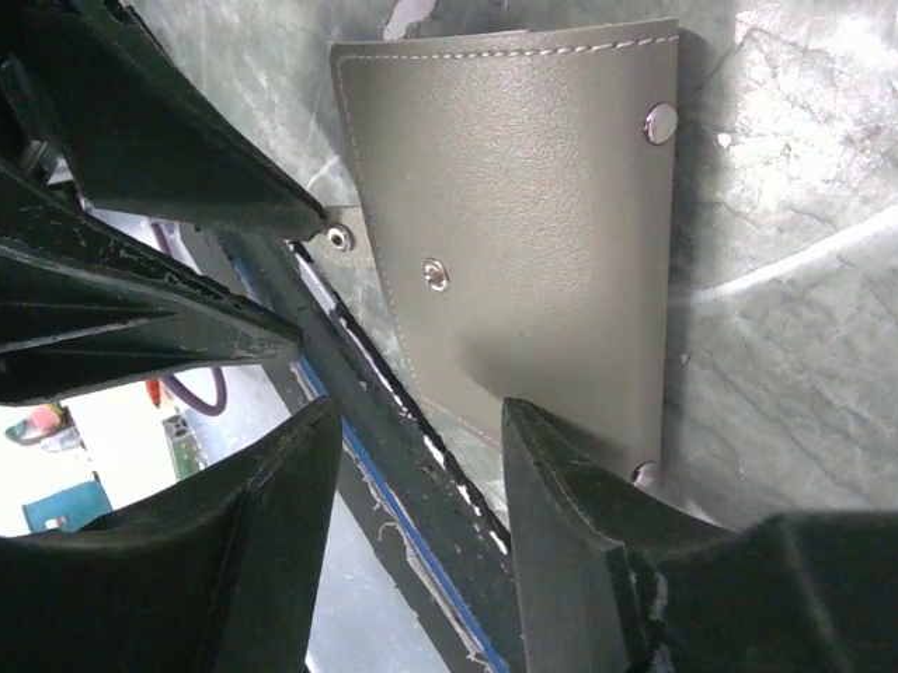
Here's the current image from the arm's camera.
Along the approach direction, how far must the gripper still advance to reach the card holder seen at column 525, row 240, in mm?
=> Around 9 mm to go.
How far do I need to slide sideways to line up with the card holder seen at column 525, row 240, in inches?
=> About 0.9 in right, I think.
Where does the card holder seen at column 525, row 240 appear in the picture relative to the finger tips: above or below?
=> The card holder seen at column 525, row 240 appears above the finger tips in the picture.
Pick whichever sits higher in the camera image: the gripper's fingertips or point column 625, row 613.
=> The gripper's fingertips are higher in the camera image.
